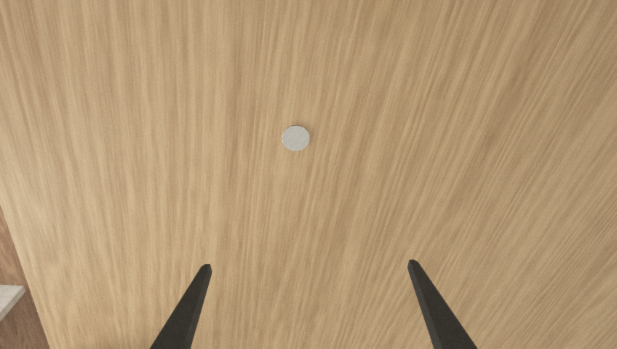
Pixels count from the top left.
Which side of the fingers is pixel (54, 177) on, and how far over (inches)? 8.5 in left.
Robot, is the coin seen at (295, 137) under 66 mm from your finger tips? No
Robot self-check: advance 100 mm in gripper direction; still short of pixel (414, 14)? Yes
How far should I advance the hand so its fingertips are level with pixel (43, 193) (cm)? Roughly 13.9 cm.
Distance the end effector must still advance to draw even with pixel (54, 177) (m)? 0.141 m.
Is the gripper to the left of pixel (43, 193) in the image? No
